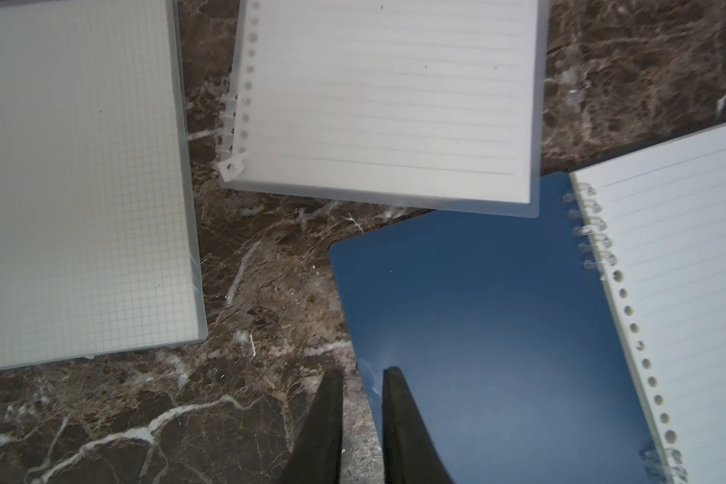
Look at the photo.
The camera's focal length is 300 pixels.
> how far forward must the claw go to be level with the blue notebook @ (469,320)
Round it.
About 7 cm.
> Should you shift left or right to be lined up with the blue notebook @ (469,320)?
Right.
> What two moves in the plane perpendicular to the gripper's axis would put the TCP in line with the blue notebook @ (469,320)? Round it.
Right: 6 cm, down: 4 cm.
